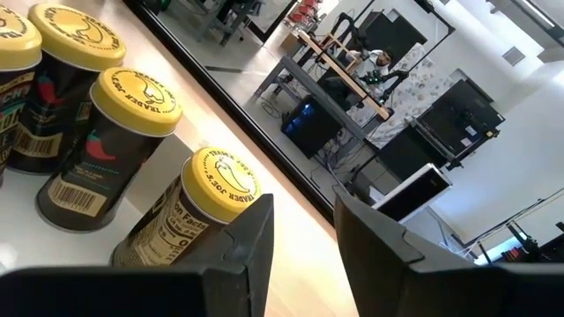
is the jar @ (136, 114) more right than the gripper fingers No
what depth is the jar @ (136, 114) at About 6.0 inches
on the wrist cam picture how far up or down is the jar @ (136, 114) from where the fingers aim 0.9 inches up
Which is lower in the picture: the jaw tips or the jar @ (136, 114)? The jaw tips
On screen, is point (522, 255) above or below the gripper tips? Below
